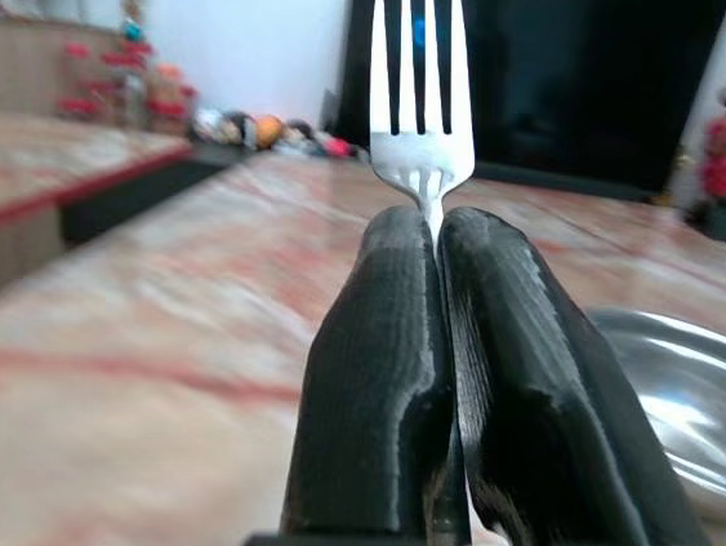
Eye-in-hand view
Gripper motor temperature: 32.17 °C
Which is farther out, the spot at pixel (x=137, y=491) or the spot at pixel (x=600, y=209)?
The spot at pixel (x=600, y=209)

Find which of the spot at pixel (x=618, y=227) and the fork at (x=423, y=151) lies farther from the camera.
The spot at pixel (x=618, y=227)

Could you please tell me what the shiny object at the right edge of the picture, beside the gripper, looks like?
It looks like a round, silvery metal dish, only partly in view.

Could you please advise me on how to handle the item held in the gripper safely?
Keep a steady grip on its handle and point the tines away from people and delicate surfaces.

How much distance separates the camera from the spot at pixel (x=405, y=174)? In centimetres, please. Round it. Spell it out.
Twelve centimetres

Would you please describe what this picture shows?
A black two-fingered gripper holds a metal fork upright above a pinkish marbled surface, with a shiny metal dish to the right and a large dark screen and blurry colourful items in the background.

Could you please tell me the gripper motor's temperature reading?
32.17 °C

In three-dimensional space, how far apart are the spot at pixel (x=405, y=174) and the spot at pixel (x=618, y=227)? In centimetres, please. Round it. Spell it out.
Seventy-eight centimetres

